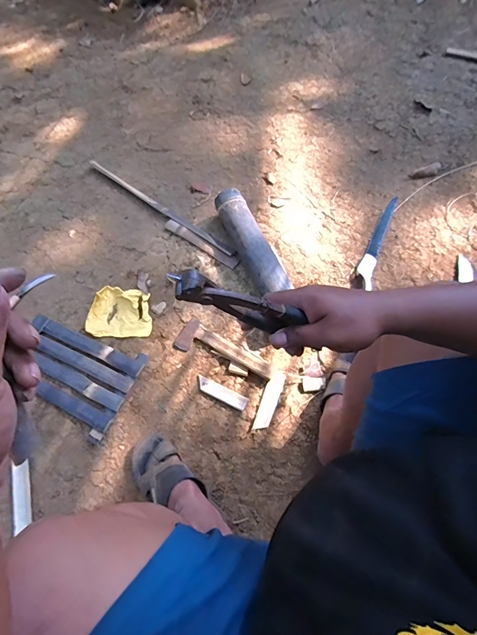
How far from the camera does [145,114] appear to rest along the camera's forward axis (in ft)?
4.616

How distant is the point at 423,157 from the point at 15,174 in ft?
5.001

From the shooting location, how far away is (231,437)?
83.4 centimetres

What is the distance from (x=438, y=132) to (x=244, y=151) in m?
0.765

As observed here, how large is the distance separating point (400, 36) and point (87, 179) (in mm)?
1664

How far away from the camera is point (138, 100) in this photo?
1464 millimetres

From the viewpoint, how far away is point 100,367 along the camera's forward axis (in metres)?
0.905

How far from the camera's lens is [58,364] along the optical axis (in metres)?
0.921

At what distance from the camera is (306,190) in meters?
1.180

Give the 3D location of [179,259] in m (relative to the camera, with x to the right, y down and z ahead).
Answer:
(-0.179, -0.180, 1.059)

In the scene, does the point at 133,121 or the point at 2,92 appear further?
the point at 2,92

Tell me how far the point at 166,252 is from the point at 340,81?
113.2 cm

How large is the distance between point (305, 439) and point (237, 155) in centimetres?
100.6

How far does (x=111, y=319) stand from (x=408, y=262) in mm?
882

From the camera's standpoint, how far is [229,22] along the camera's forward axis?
1.783 meters

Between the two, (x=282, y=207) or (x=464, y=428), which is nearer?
(x=464, y=428)

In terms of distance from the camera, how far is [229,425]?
844 mm

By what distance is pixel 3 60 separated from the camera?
1799mm

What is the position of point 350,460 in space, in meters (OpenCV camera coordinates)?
(0.117, 0.149, 0.369)

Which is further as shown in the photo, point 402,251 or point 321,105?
point 321,105

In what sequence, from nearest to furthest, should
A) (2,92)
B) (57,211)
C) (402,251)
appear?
(402,251) → (57,211) → (2,92)

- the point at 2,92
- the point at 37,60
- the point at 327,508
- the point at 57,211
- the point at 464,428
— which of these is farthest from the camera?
the point at 37,60

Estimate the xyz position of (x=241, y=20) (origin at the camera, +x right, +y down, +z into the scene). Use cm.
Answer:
(1.7, -158.3, 178.4)
